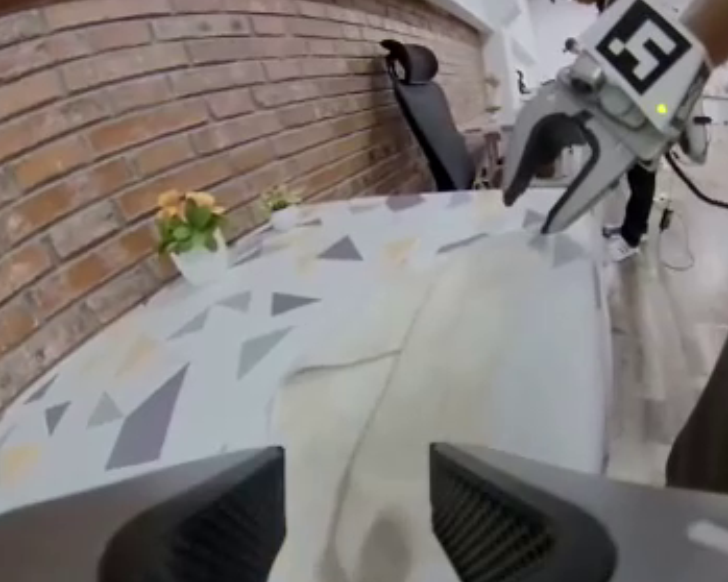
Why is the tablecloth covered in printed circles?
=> It isn't; the tablecloth is printed with triangles and other angular shapes.
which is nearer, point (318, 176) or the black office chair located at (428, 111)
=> point (318, 176)
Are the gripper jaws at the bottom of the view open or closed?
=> They are open.
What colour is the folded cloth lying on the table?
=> The folded cloth is cream.
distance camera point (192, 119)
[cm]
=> 50.3 centimetres
